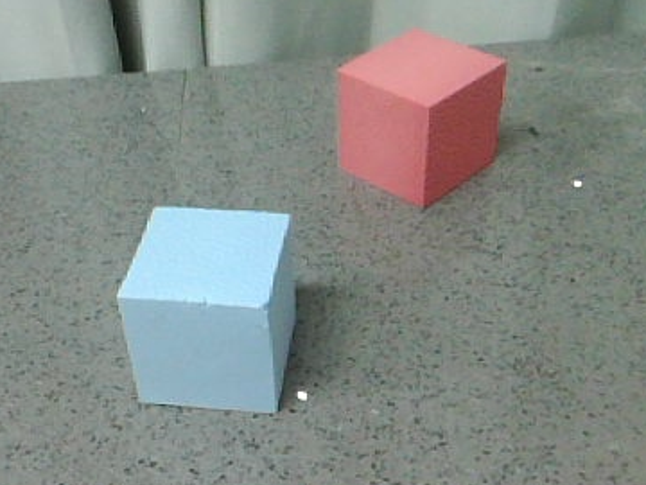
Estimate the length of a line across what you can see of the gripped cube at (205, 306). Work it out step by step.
Real size ≈ 8.2 cm
Edge pixels: (200, 406), (211, 211)
Apparent size = √((211 - 200)² + (406 - 211)²) = 195 px
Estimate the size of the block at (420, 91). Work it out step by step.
Real size ≈ 9.0 cm
Edge pixels: (406, 199), (428, 32)
Apparent size = √((428 - 406)² + (199 - 32)²) = 168 px
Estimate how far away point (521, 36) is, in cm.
59.5
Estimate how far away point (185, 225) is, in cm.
36.6
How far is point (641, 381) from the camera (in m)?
0.37
